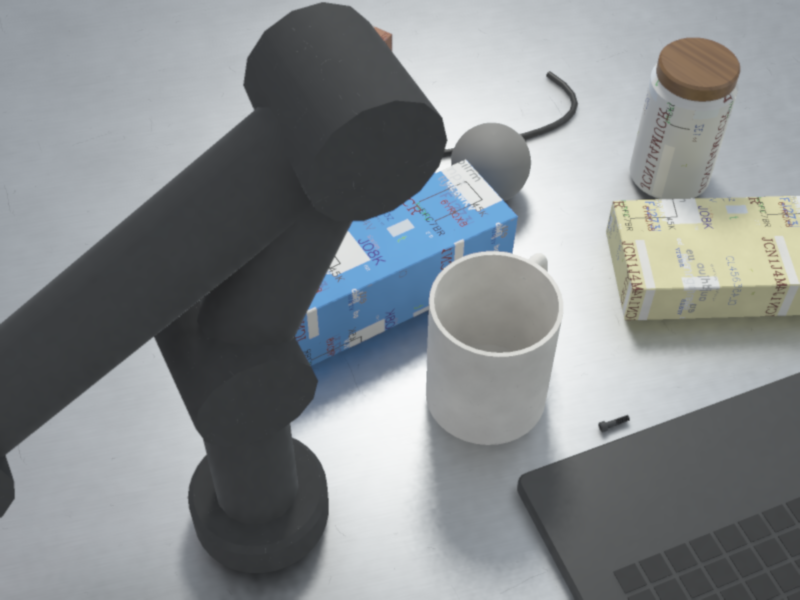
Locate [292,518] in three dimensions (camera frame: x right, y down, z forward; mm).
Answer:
(-70, 141, 728)

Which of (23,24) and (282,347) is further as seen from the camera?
(23,24)

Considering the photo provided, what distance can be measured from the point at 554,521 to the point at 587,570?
4.0 cm

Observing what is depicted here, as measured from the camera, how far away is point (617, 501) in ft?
2.503

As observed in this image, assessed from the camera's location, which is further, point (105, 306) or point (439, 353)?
point (439, 353)

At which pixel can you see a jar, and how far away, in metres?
[684,118], 0.876 metres

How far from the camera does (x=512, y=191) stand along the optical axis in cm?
91.9

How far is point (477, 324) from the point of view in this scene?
834 millimetres

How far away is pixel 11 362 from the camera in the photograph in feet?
1.813

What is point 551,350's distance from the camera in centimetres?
74.7

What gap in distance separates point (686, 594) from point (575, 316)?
23.9 cm

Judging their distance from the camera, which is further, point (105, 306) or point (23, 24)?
point (23, 24)

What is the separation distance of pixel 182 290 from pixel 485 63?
23.56 inches

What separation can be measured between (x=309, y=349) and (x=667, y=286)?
0.894 feet

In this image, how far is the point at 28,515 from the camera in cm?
76.7

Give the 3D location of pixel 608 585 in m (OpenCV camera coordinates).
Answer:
(0.134, 0.184, 0.725)

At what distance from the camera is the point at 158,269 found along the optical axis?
53.0 cm

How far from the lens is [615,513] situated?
2.485 ft

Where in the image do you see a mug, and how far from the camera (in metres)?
(495, 321), 0.831 metres
